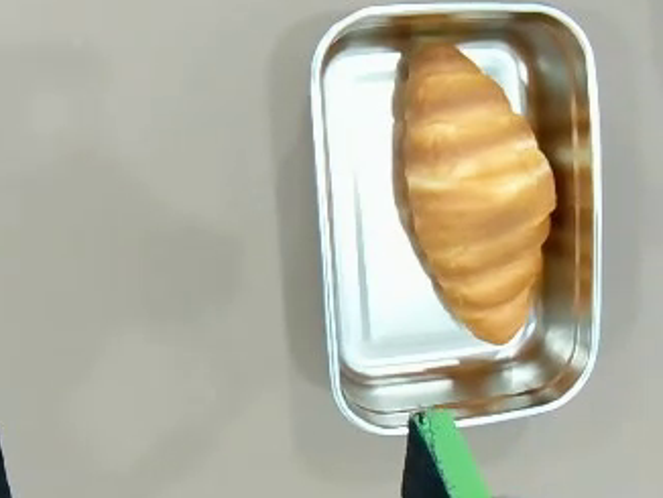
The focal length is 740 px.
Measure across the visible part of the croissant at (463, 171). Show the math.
Real span ~ 13.2 cm
Edges: (407, 57), (529, 303)
Span in pixels = sqrt((529 - 407)**2 + (303 - 57)**2) = 275 px
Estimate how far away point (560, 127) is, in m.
0.329
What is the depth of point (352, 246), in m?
0.359
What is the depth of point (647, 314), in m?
0.369
